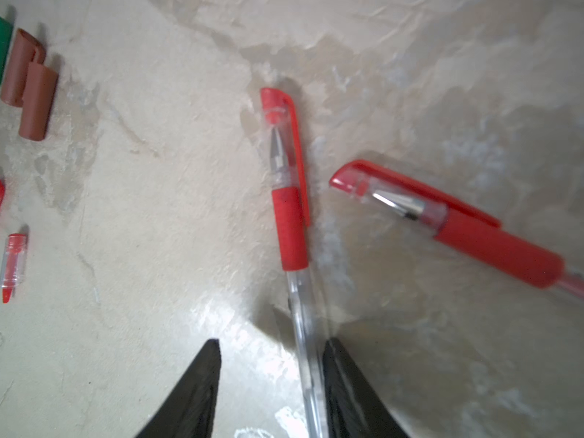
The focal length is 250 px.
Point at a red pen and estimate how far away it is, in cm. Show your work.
Pixel: (469, 230)
Edge pixels: (474, 257), (494, 217)
Span in the image = sqrt((494 - 474)**2 + (257 - 217)**2) = 45 px
Actual span ~ 1.4 cm
Distance from the camera = focal length * actual span / span in the image = 250 * 1.4 / 45 = 7.8 cm
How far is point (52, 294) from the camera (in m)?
0.164
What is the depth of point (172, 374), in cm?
13.0
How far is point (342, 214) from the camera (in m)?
0.095
